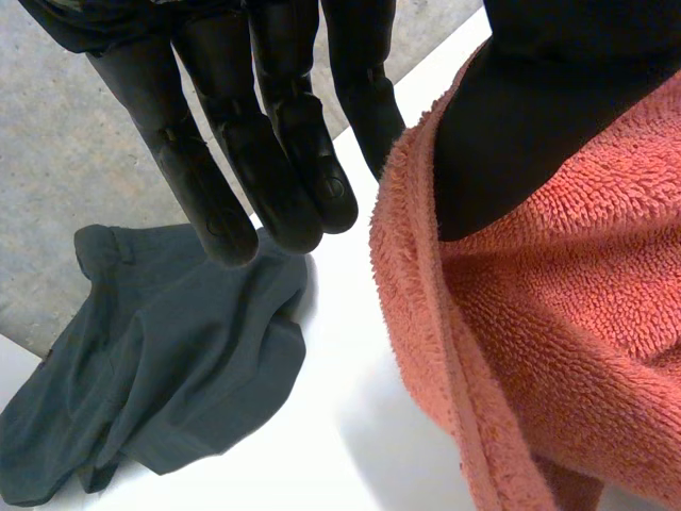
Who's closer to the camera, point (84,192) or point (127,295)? Point (127,295)
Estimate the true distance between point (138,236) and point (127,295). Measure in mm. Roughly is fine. 98 mm
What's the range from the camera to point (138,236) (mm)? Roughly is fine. 503 mm
